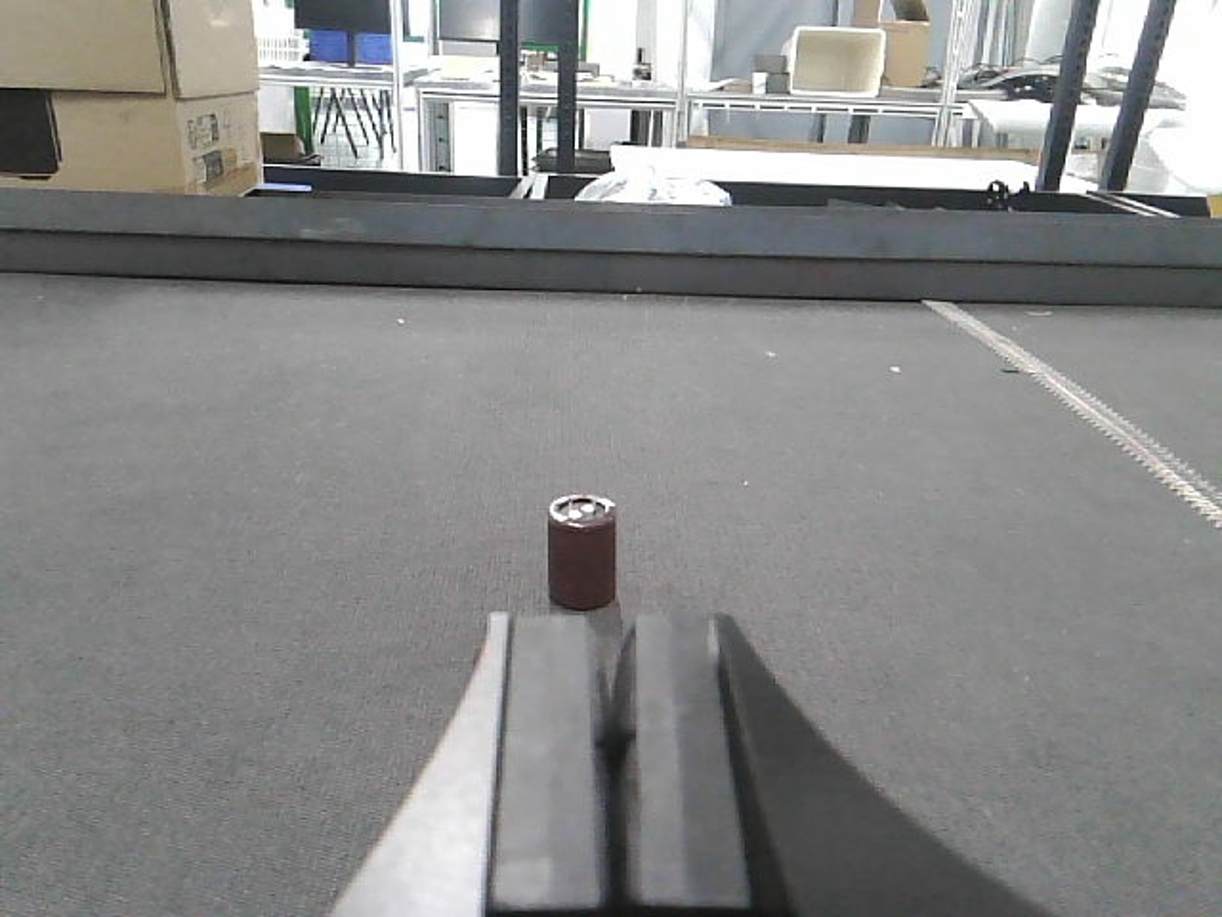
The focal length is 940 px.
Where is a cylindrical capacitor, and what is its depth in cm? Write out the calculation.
Pixel: (583, 549)
Opposite edges: (548, 553), (615, 553)
Size in the image = 615 - 548 = 67 px
Real size ≈ 2.9 cm
Distance = focal length × real size / size in the image = 940 × 2.9 / 67 = 40.7 cm
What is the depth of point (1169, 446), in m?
0.599
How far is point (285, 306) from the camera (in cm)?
81.9
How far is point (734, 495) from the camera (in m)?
0.517
